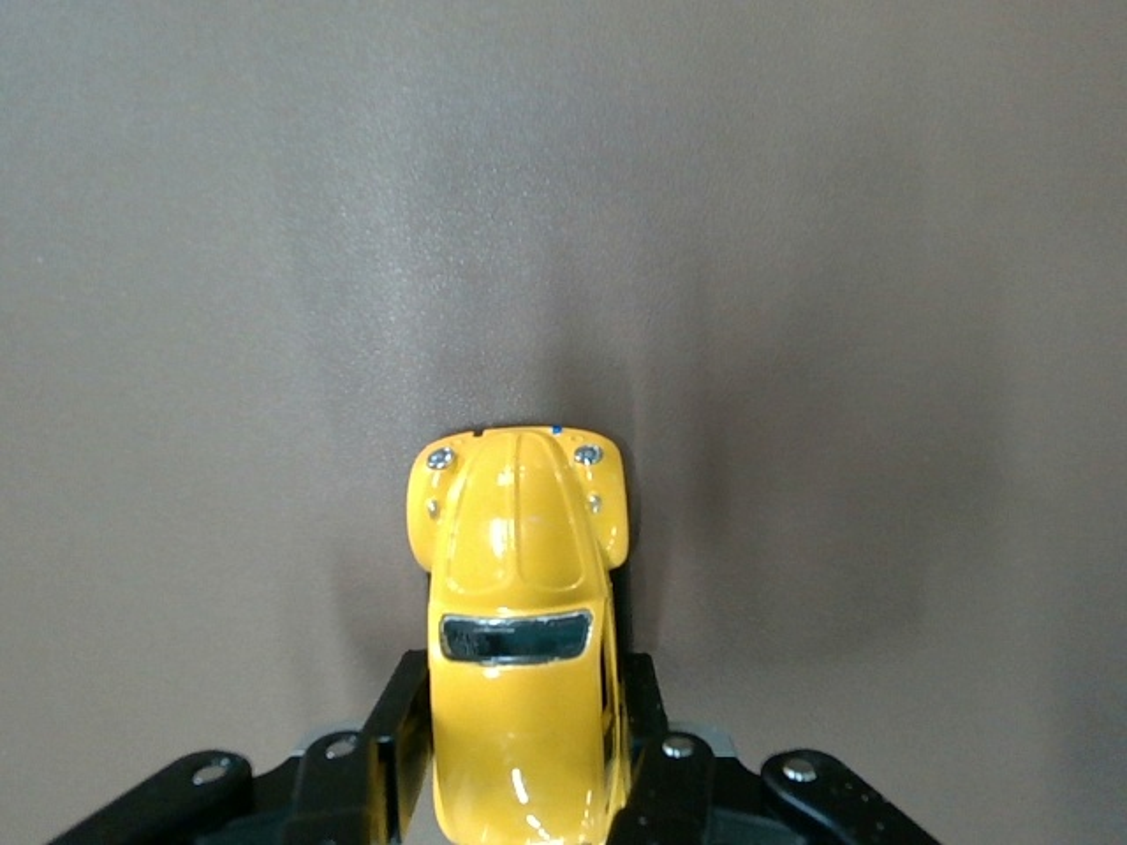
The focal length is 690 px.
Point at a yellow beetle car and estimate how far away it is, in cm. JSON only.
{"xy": [518, 532], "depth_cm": 13.5}
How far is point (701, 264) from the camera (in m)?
0.147
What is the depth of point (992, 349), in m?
0.148
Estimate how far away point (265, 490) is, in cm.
15.6
